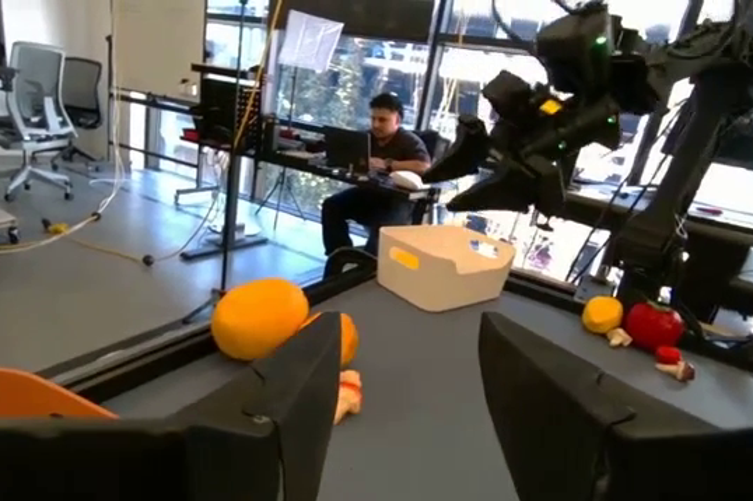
<question>Any idea how wide the white basket at (444, 265) is?
A. 201 mm B. 43 mm C. 93 mm</question>
<answer>A. 201 mm</answer>
<question>Work out how far the white basket at (444, 265) is from the camera's viewpoint.
A. 590 mm B. 299 mm</question>
<answer>A. 590 mm</answer>
<question>From the camera, how far is the orange fruit at (261, 309)?
A. 239 mm B. 709 mm C. 412 mm</question>
<answer>C. 412 mm</answer>
